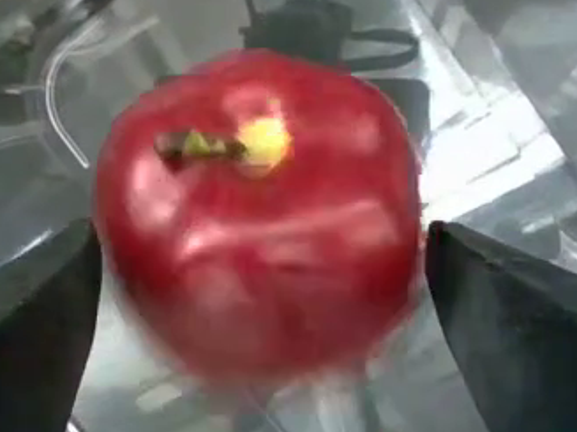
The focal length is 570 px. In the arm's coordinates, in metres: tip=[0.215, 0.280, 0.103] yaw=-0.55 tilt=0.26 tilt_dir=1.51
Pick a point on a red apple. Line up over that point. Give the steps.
Red apple: at (253, 228)
Going straight down, the gripper lands at: (267, 244)
Offset right in the image ≈ -0.002 m
Offset up in the image ≈ 0.008 m
Image right, in the arm's axes = (cos(yaw), sin(yaw)) = (cos(-0.55), sin(-0.55)) = (0.853, -0.523)
Image up, in the arm's axes = (-sin(yaw), cos(yaw)) = (0.523, 0.853)
Move = offset right × image right + offset up × image up = -0.002 × (0.853, -0.523) + 0.008 × (0.523, 0.853) = (0.002, 0.008) m
New position = tip + move = (0.215, 0.280) + (0.002, 0.008) = (0.217, 0.288) m
Length of the move = √(0.002² + 0.008²) = 0.008 m
Lined up already (within 0.02 m)? 0.008 < 0.02, so yes
